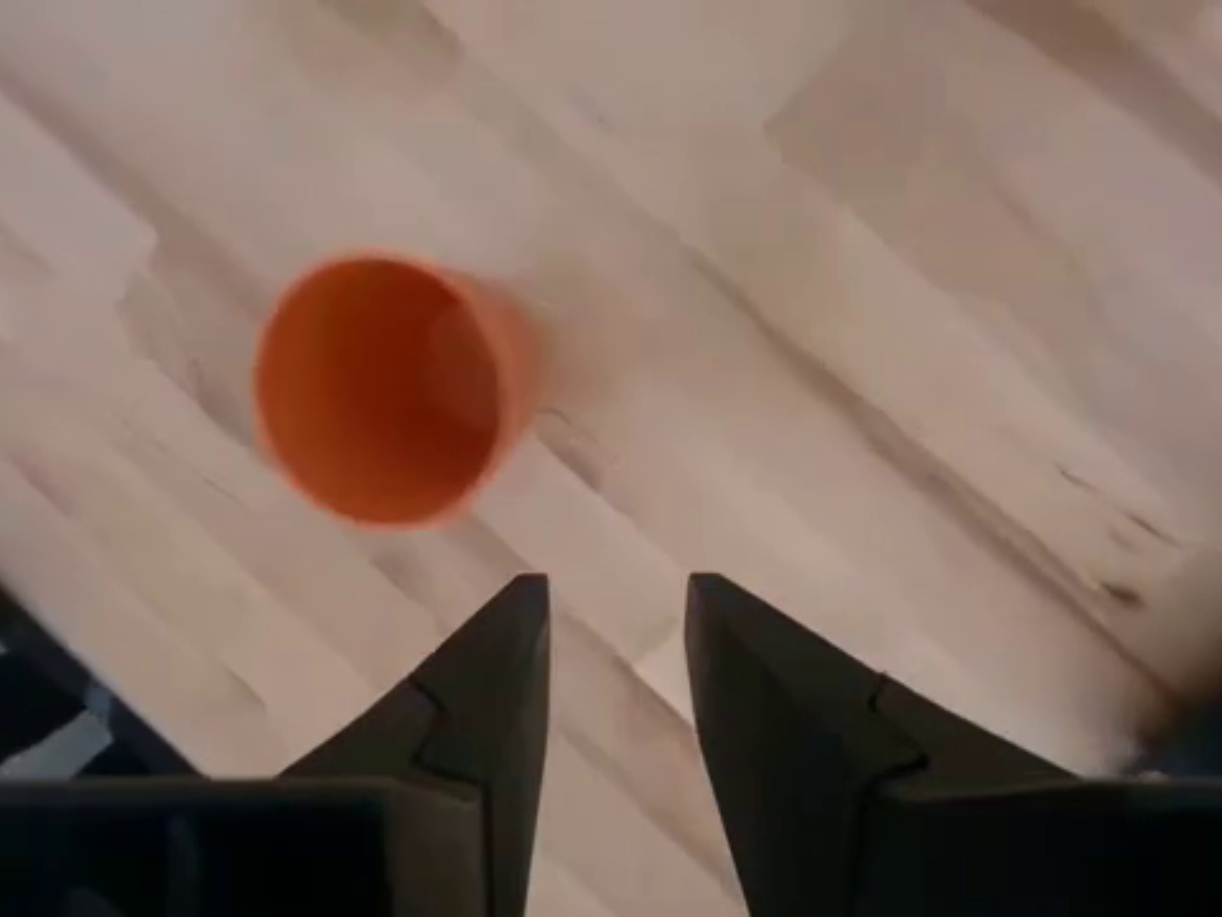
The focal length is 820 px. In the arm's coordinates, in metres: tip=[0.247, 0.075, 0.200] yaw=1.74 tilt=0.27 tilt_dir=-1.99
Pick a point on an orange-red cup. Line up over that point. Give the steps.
Orange-red cup: at (395, 370)
Going straight down, the gripper lands at: (699, 397)
Error right in the image ≈ -0.114 m
Error up in the image ≈ 0.009 m
Image right, in the arm's axes = (cos(yaw), sin(yaw)) = (cos(1.74), sin(1.74)) = (-0.168, 0.986)
Image up, in the arm's axes = (-sin(yaw), cos(yaw)) = (-0.986, -0.168)
Move = error right × image right + error up × image up = -0.114 × (-0.168, 0.986) + 0.009 × (-0.986, -0.168) = (0.010, -0.114) m
New position = tip + move = (0.247, 0.075) + (0.010, -0.114) = (0.257, -0.039) m
Distance to move = √(0.010² + (-0.114)²) = 0.114 m
Already lined up (within 0.02 m)? 0.114 ≥ 0.02, so no
